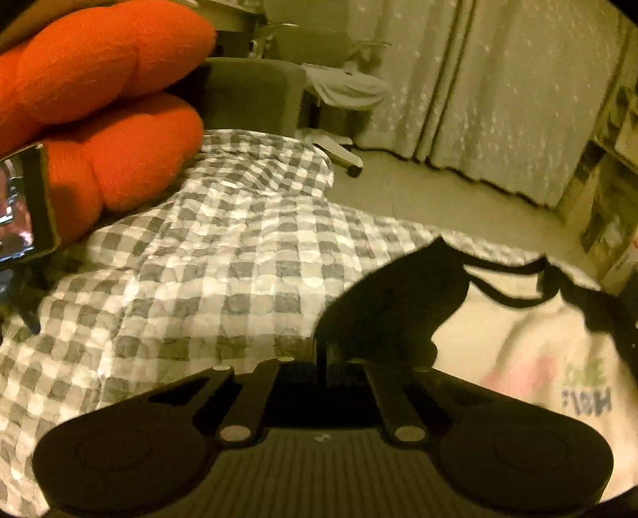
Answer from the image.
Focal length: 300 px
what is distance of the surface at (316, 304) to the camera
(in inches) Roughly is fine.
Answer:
8
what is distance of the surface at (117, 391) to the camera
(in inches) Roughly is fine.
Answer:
5
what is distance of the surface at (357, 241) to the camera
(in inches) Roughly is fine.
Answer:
11
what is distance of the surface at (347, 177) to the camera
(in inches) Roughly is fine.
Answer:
53
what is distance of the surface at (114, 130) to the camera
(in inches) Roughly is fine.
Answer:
9
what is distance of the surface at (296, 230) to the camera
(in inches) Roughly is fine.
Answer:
11
